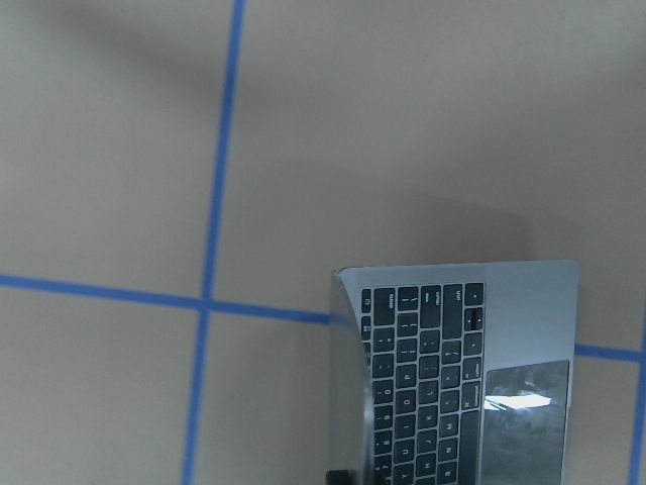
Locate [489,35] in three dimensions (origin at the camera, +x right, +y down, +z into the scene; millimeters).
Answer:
(150, -188, 422)

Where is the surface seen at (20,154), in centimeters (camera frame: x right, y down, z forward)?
(-26.7, -8.0, 41.3)

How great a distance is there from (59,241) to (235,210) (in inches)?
6.22

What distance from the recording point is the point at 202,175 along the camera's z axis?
16.26 inches

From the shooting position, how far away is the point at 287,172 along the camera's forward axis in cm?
41.2

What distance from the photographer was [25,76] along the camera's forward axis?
1.358ft

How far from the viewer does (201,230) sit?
0.412m

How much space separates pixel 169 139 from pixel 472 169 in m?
0.271

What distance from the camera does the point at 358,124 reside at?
41.3 cm

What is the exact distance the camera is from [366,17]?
16.29 inches

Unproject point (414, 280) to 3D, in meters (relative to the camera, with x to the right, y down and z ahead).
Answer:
(0.063, 0.025, 0.321)

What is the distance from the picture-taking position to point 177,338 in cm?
40.9

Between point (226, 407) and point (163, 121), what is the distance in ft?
0.844

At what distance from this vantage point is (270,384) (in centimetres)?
41.1

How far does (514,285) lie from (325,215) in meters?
0.163

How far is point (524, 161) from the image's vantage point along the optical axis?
42.0cm

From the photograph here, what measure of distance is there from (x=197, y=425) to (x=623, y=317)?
0.390m

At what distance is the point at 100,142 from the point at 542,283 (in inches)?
15.12
